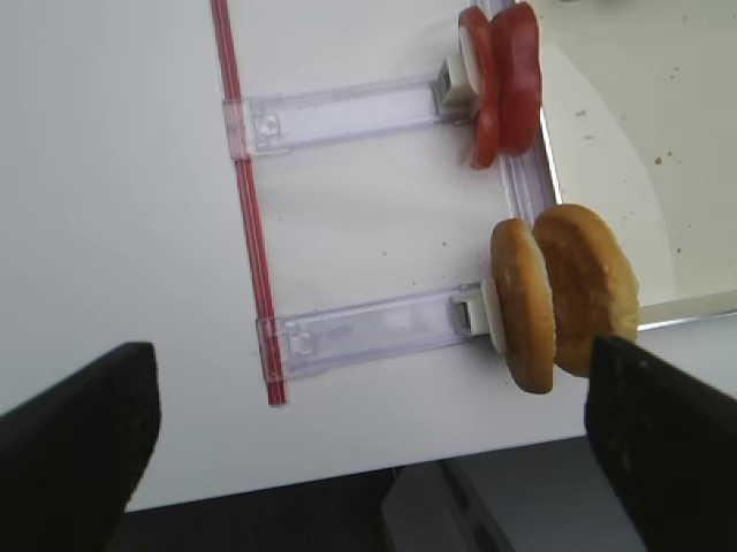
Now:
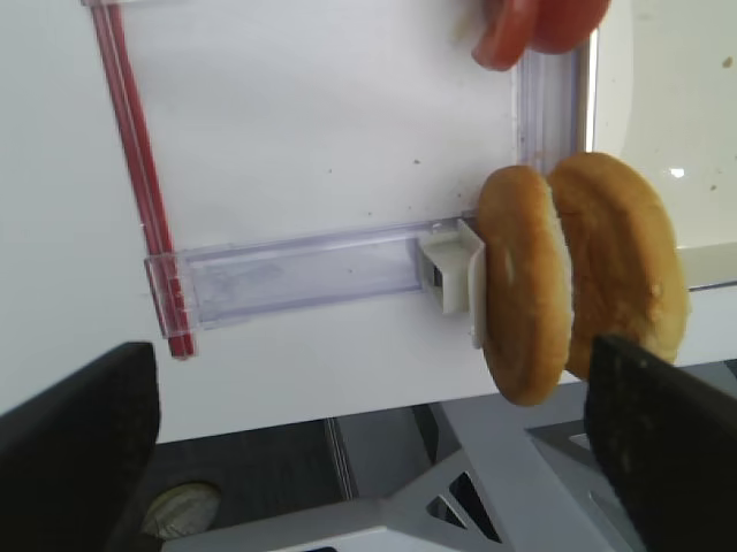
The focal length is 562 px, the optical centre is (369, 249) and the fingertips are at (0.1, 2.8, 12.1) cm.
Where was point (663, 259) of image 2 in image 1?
[607, 247]
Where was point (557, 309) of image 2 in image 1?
[537, 282]
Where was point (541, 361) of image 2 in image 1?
[534, 326]
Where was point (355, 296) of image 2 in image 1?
[408, 348]
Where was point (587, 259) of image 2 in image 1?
[565, 272]
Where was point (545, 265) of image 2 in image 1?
[524, 256]
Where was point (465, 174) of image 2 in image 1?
[481, 250]
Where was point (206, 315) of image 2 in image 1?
[296, 365]
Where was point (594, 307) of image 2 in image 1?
[576, 306]
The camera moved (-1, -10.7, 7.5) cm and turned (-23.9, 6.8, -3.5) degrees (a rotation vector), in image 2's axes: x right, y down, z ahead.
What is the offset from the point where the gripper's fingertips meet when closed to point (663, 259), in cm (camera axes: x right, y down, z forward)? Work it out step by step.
Same point in image 1: (607, 247)
Lens distortion: small
With the camera's turn undone = (607, 247) rotated by (23.9, -6.8, 3.5) degrees = (555, 17)
Parallax in y = 17 - 259 = -242 px
Pixels from centre = 17 - 249 = -232 px
Depth = (focal length × move down - pixels from centre × move ahead) / parallax = (562 × (-10.7) - (-232) × 7.5) / (-242) = (-6013.4 - (-1740)) / (-242) = -4273.4 / (-242) = 17.7 cm
Right of the camera = (x - centre x) × depth / focal length = (663 - 369) × 17.7 / 562 = 9.3 cm
Down from the camera = (y - centre y) × depth / focal length = (259 - 249) × 17.7 / 562 = 0.3 cm
Offset = (right, down, depth) - fingertips = (9.3, 0.3, 17.7) - (0.1, 2.8, 12.1) = (9.2, -2.5, 5.6) cm
Is that point where the fingertips would close? no
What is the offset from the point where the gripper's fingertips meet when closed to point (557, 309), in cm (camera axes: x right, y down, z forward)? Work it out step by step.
Same point in image 1: (537, 282)
Lens distortion: small
With the camera's turn undone = (537, 282) rotated by (23.9, -6.8, 3.5) degrees = (479, 50)
Parallax in y = 50 - 309 = -259 px
Pixels from centre = 50 - 249 = -199 px
Depth = (focal length × move down - pixels from centre × move ahead) / parallax = (562 × (-10.7) - (-199) × 7.5) / (-259) = (-6013.4 - (-1492.5)) / (-259) = -4520.9 / (-259) = 17.5 cm
Right of the camera = (x - centre x) × depth / focal length = (557 - 369) × 17.5 / 562 = 5.9 cm
Down from the camera = (y - centre y) × depth / focal length = (309 - 249) × 17.5 / 562 = 1.9 cm
Offset = (right, down, depth) - fingertips = (5.9, 1.9, 17.5) - (0.1, 2.8, 12.1) = (5.8, -0.9, 5.4) cm
Is that point where the fingertips would close? no
